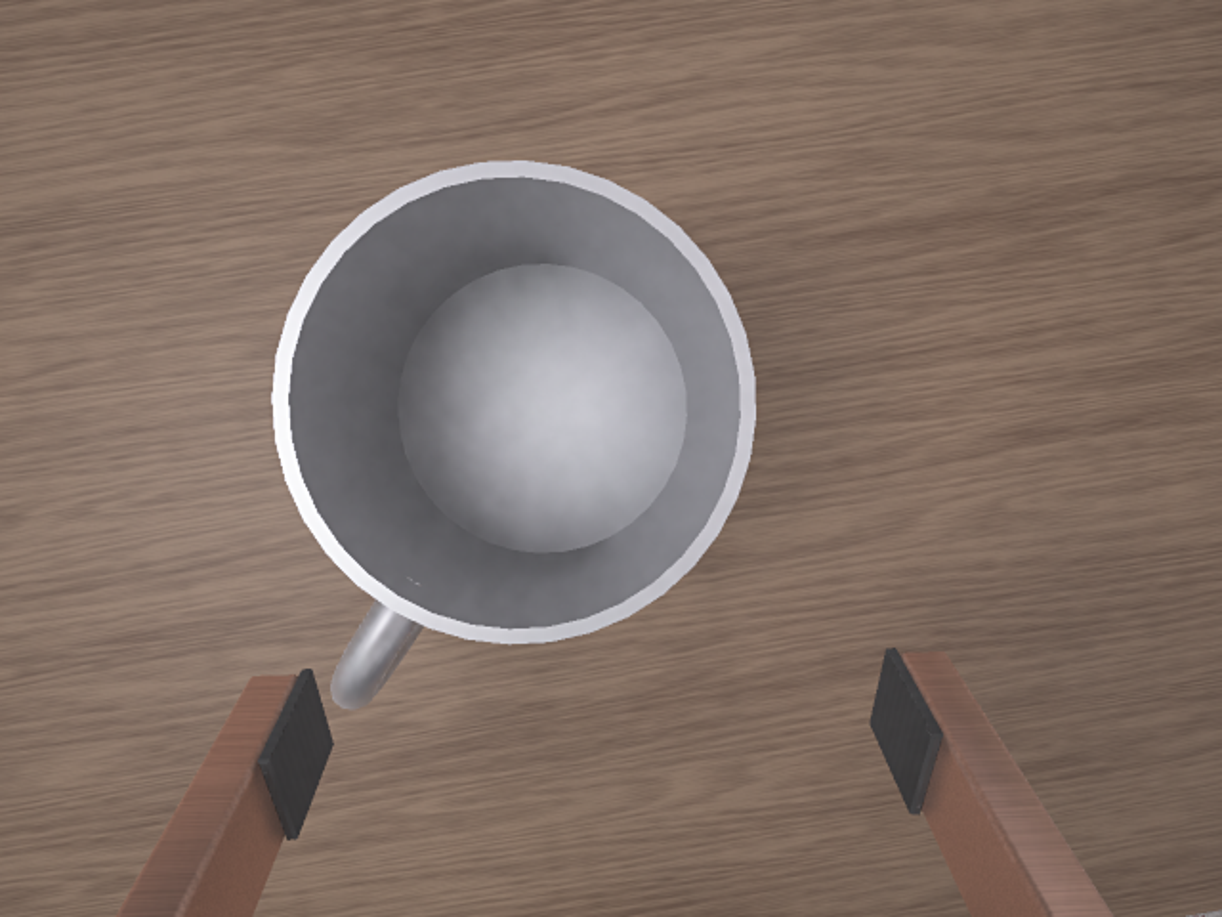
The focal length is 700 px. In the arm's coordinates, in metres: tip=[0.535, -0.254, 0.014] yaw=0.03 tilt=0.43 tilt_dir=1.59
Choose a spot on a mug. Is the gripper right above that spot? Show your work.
Mug: at (510, 409)
Spot straight below the gripper: (597, 577)
Gap right in the image: about -0.024 m
Gap up in the image: about 0.052 m
Image right, in the arm's axes = (cos(yaw), sin(yaw)) = (cos(0.03), sin(0.03)) = (1.000, 0.030)
Image up, in the arm's axes = (-sin(yaw), cos(yaw)) = (-0.030, 1.000)
Move = gap right * image right + gap up * image up = -0.024 * (1.000, 0.030) + 0.052 * (-0.030, 1.000) = (-0.026, 0.051) m
New position = tip + move = (0.535, -0.254) + (-0.026, 0.051) = (0.509, -0.203) m
Distance to move = sqrt((-0.026)^2 + 0.051^2) = 0.057 m
Lined up (within 0.02 m)? 0.057 >= 0.02, so no
